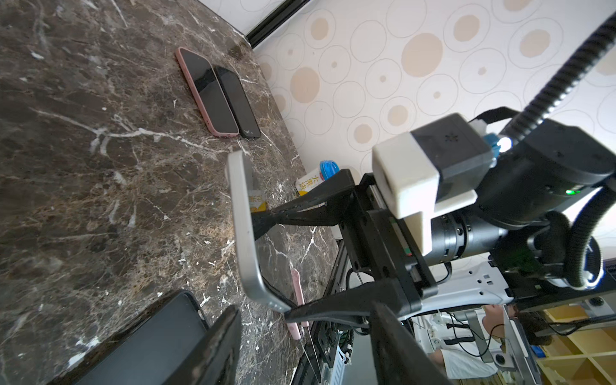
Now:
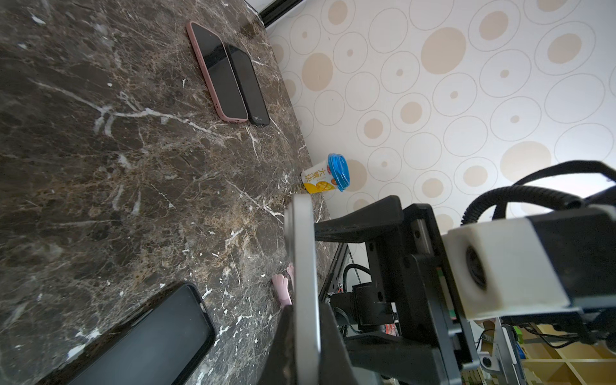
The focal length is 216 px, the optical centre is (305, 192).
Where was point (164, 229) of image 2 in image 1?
[159, 240]
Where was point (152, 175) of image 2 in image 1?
[147, 190]
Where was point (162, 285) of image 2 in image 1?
[159, 294]
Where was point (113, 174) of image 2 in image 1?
[109, 190]
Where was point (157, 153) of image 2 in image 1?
[150, 169]
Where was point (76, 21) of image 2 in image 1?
[72, 54]
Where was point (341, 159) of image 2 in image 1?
[333, 165]
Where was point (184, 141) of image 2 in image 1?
[177, 157]
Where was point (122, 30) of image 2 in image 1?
[115, 60]
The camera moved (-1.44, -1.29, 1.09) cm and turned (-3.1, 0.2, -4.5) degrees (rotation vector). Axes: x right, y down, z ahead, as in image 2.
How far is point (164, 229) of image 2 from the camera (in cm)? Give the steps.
In image 1: (159, 240)
Lens distortion: small
With the camera's turn undone = (159, 240) rotated by (3.1, -0.2, 4.5) degrees = (156, 216)
Parallax in y = 216 - 229 = -13 px
Pixels from centre = 216 - 192 = 24 px
Depth = (focal length * move down - pixels from centre * move ahead) / parallax = (216 * (-1.29) - 24 * 1.09) / (-13) = (-278.64 - 26.16) / (-13) = -304.8 / (-13) = 23.4 cm
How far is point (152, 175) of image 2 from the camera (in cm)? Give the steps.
In image 1: (147, 190)
Lens distortion: small
With the camera's turn undone = (147, 190) rotated by (3.1, -0.2, 4.5) degrees = (146, 166)
Parallax in y = 166 - 175 = -9 px, too small to triangulate
Estimated depth: about 23.2 cm
